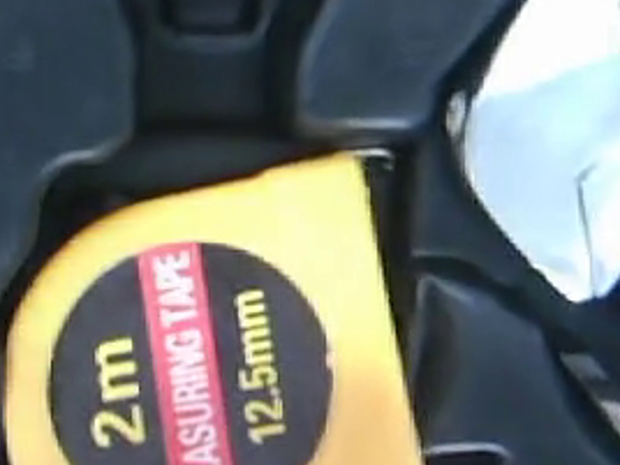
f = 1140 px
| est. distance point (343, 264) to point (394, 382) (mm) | 19 |
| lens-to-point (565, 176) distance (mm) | 173 |
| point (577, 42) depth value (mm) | 166 |
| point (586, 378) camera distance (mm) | 191 |
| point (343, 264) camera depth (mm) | 166 |
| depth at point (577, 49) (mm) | 167 |
